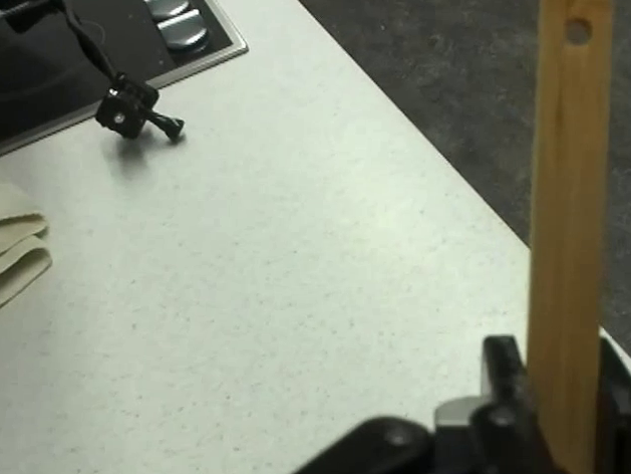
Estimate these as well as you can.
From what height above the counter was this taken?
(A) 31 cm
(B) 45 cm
A
